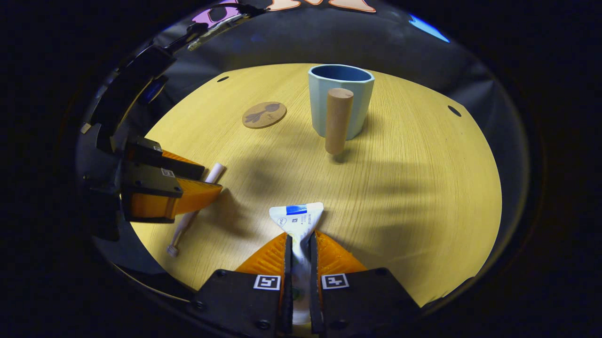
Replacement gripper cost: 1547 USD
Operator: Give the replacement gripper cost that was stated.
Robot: 1547 USD
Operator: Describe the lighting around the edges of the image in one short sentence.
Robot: The edges of the image are very dark, while the middle is well lit.
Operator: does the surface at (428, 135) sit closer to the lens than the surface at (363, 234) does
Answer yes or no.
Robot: No
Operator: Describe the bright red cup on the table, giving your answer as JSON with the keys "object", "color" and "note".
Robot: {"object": "cup", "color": "light blue-grey", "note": "The cup is not bright red."}
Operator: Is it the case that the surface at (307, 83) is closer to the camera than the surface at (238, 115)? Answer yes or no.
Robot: No
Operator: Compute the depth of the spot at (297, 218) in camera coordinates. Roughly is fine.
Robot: 5 in
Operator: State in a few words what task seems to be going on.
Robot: Grippers handling items on a table
